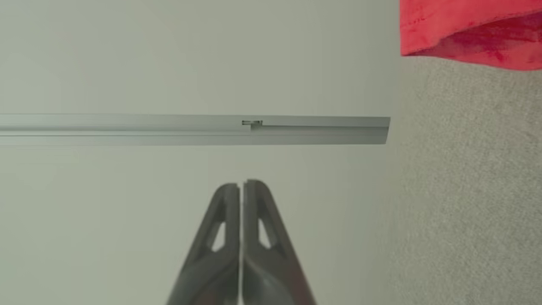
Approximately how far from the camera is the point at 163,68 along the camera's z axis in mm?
690

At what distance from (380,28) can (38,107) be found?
23.38 inches

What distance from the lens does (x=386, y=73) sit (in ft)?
2.330

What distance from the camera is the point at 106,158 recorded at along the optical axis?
76.0cm

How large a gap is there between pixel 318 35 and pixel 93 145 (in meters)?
0.441

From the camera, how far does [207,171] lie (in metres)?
0.790

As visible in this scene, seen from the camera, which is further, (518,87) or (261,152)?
(261,152)

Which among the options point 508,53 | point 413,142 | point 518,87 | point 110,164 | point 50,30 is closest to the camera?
point 508,53

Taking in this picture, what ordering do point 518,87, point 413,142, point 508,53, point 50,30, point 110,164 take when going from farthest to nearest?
1. point 110,164
2. point 50,30
3. point 413,142
4. point 518,87
5. point 508,53

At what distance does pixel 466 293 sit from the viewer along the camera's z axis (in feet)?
0.845

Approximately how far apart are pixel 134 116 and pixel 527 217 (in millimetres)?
636

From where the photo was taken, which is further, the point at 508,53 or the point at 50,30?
the point at 50,30

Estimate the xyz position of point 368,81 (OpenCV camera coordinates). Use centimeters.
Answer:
(15.9, -11.9, 72.0)

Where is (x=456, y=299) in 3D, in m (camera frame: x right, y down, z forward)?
(0.113, 0.090, 0.267)

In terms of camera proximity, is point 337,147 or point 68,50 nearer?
point 68,50

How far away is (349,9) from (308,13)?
6.4cm

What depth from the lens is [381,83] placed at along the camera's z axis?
2.371 feet

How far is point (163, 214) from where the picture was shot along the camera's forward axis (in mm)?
821

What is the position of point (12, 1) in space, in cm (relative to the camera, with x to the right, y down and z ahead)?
(-41.2, -24.1, 62.8)

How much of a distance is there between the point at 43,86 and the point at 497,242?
2.318 feet

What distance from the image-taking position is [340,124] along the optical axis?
755 millimetres

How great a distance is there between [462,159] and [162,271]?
74.3 cm

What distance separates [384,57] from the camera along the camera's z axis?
27.70 inches
